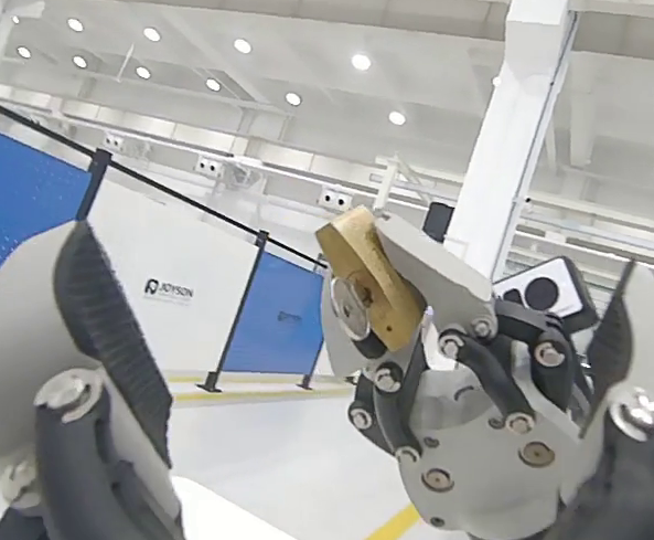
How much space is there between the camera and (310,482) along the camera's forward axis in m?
2.651

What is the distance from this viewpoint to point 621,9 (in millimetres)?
6153

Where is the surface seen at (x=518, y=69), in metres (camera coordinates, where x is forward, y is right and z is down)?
(6.595, 2.509, -2.640)

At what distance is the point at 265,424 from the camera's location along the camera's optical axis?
3306mm

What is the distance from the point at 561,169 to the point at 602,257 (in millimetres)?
1755

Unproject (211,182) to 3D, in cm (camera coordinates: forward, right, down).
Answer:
(1033.4, -221.4, -167.8)

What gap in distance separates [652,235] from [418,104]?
4832 mm

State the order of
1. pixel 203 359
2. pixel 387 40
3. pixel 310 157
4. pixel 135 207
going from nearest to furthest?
1. pixel 135 207
2. pixel 203 359
3. pixel 387 40
4. pixel 310 157

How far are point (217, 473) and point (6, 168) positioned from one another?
1.518 metres

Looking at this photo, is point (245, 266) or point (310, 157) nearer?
point (245, 266)

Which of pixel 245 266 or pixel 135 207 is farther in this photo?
pixel 245 266

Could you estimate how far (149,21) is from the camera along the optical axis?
10374 millimetres

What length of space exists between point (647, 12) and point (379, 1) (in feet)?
13.292

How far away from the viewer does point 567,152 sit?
896.3 cm

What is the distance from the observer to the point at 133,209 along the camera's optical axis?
277.4 cm

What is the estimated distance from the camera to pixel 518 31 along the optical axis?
6.207 metres

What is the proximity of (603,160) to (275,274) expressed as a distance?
730.1cm

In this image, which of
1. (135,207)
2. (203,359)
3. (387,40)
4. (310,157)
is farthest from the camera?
(310,157)

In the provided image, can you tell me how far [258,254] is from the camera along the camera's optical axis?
3.800 metres

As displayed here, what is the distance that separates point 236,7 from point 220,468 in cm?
890.9

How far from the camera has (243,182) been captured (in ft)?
34.443

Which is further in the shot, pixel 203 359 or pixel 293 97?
pixel 293 97

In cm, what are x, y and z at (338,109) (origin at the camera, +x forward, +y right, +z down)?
(1034.2, 21.2, -315.9)
